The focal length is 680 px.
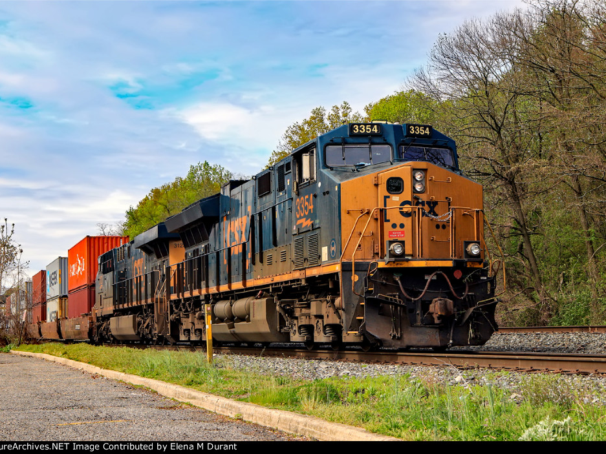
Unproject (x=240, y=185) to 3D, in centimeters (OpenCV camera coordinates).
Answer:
(-162, -110, 1765)

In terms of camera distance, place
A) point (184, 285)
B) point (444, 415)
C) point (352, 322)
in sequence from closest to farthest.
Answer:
point (444, 415), point (352, 322), point (184, 285)

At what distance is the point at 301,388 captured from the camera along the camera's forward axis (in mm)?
7840

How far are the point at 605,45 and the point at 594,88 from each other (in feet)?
4.26

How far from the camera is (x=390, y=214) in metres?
11.9

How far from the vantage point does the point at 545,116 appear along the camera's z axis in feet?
68.0

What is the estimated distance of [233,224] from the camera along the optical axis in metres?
17.7

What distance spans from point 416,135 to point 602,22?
1025cm

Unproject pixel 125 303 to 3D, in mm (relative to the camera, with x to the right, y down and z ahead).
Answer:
(-6981, 3021, 26524)

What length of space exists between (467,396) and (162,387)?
16.1 feet

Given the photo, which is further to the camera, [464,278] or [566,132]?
[566,132]

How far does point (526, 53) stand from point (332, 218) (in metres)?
14.2

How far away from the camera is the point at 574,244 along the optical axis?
2510cm

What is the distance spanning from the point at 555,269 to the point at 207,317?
52.5 feet

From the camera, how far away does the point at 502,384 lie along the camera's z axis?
26.6ft

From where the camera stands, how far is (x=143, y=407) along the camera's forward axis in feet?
27.3

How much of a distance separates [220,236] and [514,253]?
40.0 ft

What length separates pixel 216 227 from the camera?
1902 cm

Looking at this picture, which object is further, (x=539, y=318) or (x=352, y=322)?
(x=539, y=318)

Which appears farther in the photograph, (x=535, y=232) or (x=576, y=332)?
(x=535, y=232)

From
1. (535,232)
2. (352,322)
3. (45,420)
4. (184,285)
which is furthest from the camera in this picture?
(535,232)

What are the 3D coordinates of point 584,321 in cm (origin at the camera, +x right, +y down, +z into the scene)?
(888, 299, 2133)

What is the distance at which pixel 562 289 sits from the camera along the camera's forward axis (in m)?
23.8
